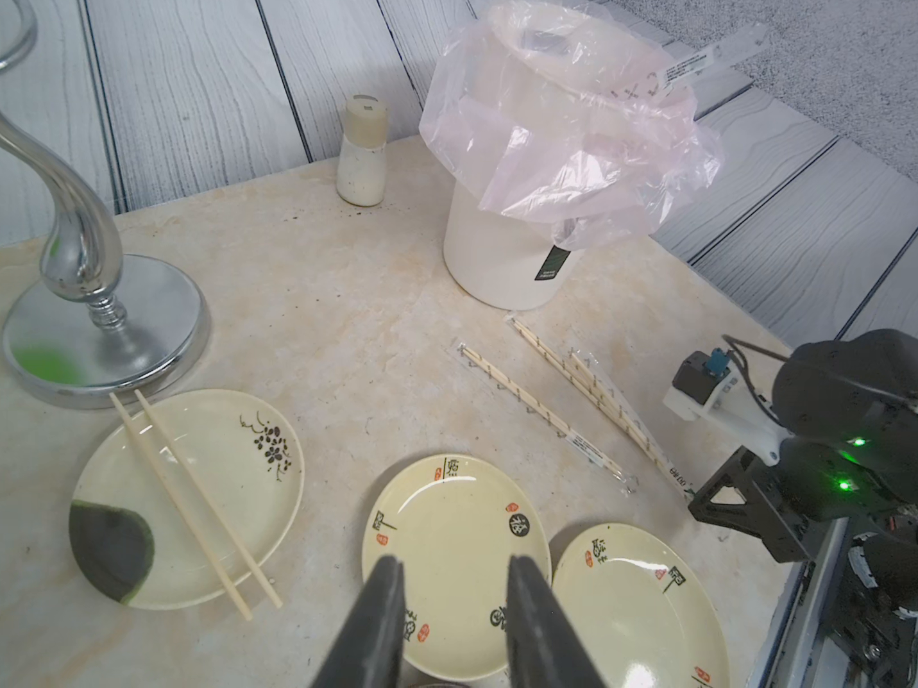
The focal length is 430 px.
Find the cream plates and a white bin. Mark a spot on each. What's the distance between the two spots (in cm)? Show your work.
Cream plates: pixel (451, 519), depth ≈ 36.0 cm
White bin: pixel (499, 251), depth ≈ 44.8 cm
Difference across the image ≈ 22.9 cm
Depth difference = 44.8 - 36.0 = 8.8 cm
Total distance = sqrt(difference across the image^2 + depth difference^2) = sqrt(22.9^2 + 8.8^2) = 24.5 cm
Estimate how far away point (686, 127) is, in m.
0.345
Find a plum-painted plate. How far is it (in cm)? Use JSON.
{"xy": [238, 451], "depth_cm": 34.8}
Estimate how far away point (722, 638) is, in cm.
34.4
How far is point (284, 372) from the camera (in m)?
0.403
